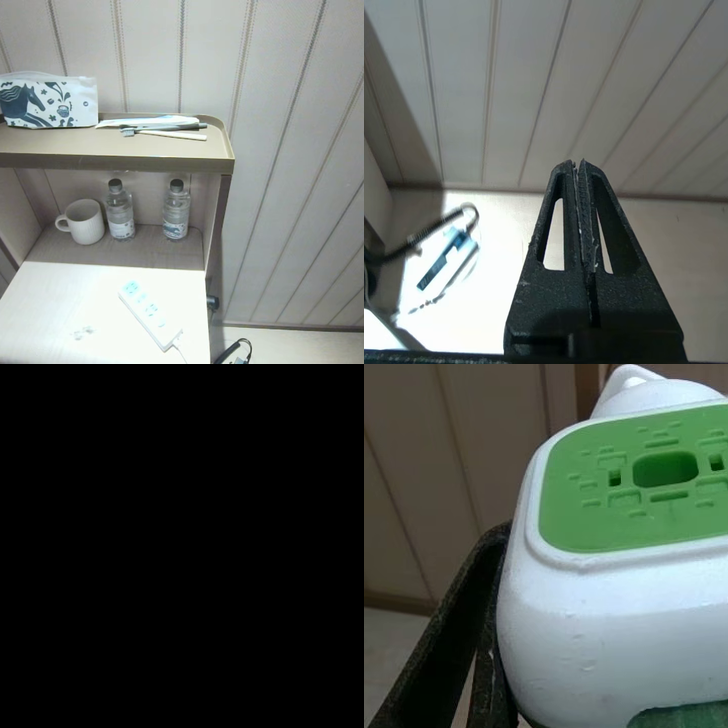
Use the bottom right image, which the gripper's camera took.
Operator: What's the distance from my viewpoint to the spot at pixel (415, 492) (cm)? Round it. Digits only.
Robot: 96
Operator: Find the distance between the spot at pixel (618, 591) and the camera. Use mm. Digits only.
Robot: 80
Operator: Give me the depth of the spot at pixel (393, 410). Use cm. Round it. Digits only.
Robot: 84
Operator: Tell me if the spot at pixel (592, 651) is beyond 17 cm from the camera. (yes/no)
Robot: No
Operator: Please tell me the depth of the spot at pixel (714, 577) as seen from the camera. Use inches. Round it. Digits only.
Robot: 3
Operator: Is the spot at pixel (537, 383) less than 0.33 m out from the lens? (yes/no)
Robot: No
